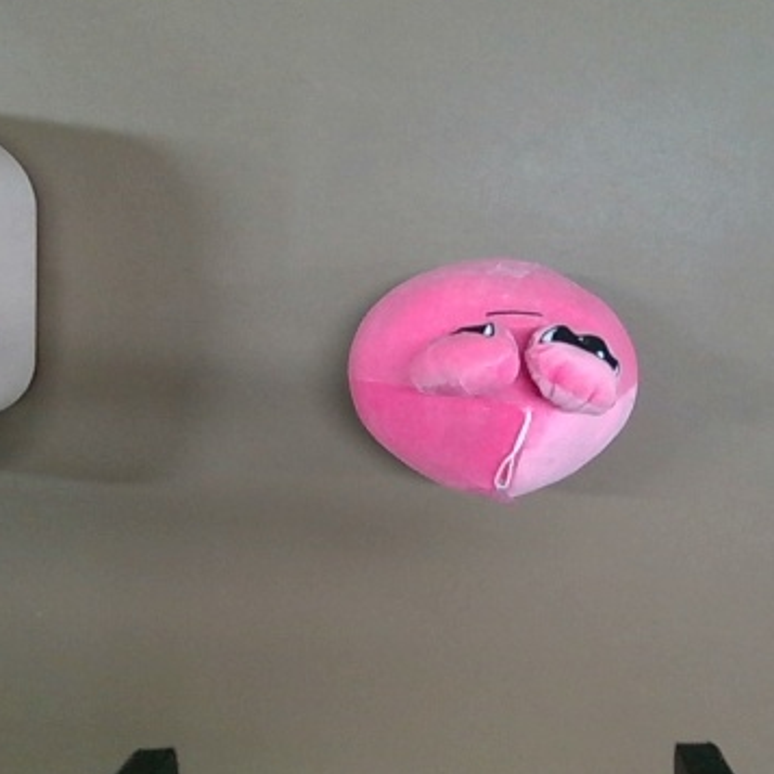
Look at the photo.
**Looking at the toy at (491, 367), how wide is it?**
I'd say 7 in.

